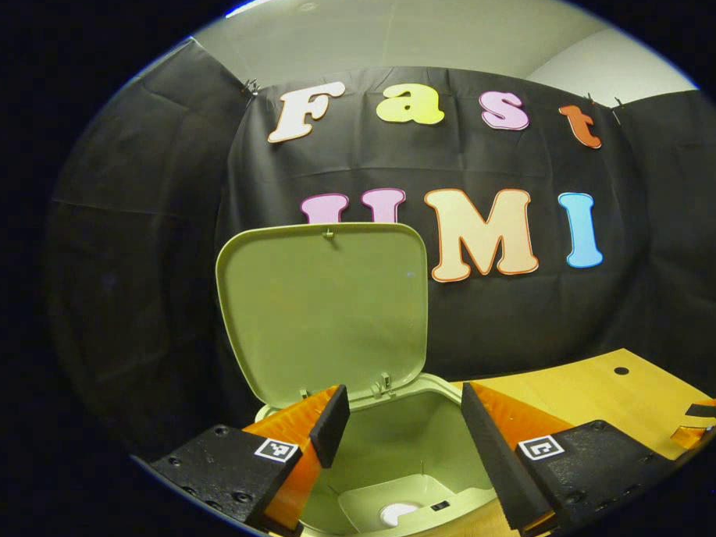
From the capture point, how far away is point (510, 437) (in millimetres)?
61

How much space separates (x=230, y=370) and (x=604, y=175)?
1590mm

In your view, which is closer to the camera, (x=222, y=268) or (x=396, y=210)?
(x=222, y=268)

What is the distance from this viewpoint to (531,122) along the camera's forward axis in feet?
1.769

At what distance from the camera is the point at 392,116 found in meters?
0.642

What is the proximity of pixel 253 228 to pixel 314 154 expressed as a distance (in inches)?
12.67

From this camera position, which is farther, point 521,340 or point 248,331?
point 521,340

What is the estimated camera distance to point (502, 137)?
22.83 inches

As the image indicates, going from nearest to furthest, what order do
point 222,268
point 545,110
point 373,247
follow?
point 222,268 < point 373,247 < point 545,110

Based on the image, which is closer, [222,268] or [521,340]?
[222,268]

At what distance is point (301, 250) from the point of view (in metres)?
0.178

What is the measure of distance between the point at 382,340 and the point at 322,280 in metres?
0.087

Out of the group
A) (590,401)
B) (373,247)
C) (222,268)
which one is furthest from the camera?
(590,401)

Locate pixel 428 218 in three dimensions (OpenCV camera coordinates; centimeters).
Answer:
(18.8, -15.9, 64.3)

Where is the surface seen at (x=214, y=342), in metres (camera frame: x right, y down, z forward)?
(-0.499, 0.268, 0.698)

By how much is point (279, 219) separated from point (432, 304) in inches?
21.01

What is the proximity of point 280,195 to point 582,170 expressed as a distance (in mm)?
1015

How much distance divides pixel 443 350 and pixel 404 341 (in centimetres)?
50.7

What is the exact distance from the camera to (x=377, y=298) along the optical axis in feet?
0.685

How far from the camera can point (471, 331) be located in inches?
24.99

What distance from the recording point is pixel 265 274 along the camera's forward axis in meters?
0.171

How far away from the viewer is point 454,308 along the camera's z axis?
25.30 inches

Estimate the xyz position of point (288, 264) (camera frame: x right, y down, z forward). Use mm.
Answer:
(-51, -3, 177)
